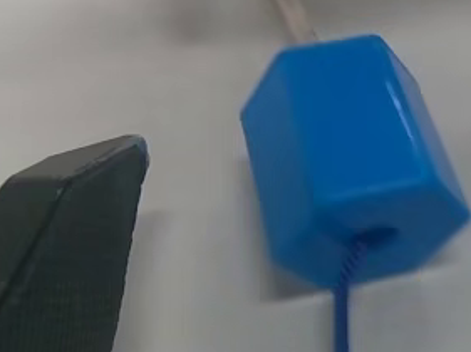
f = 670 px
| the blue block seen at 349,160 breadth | 1 inch. |
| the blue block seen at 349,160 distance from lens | 4 inches. |
